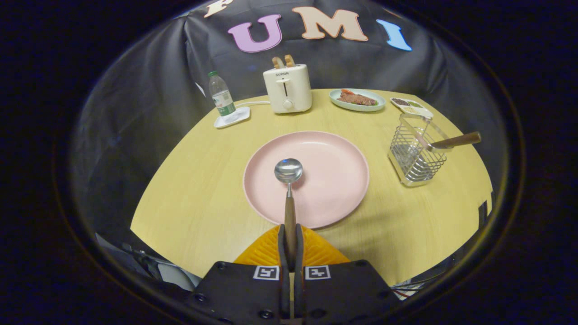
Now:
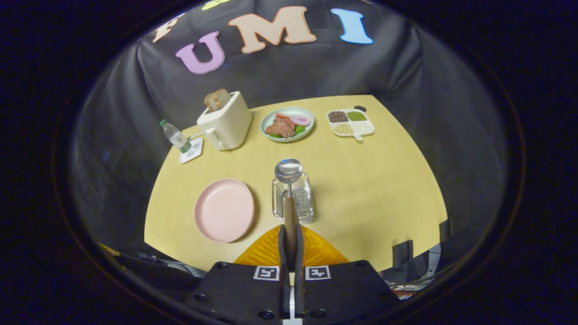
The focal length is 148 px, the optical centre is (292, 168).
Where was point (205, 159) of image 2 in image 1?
[254, 124]
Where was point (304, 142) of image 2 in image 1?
[378, 114]
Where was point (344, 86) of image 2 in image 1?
[392, 83]
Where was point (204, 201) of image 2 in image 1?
[263, 159]
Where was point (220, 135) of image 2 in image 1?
[290, 90]
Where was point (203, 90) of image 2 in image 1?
[250, 69]
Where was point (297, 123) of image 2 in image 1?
[369, 98]
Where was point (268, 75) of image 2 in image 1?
[326, 61]
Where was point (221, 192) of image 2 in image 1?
[293, 149]
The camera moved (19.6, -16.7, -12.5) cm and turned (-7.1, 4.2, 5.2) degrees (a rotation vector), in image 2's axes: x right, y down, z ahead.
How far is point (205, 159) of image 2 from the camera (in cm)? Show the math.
Same point in image 1: (254, 124)
Lens distortion: too large to triangulate
Depth by eye ≈ 53.9 cm
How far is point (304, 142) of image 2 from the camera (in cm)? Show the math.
Same point in image 1: (378, 114)
Lens distortion: too large to triangulate
Depth by eye ≈ 50.4 cm
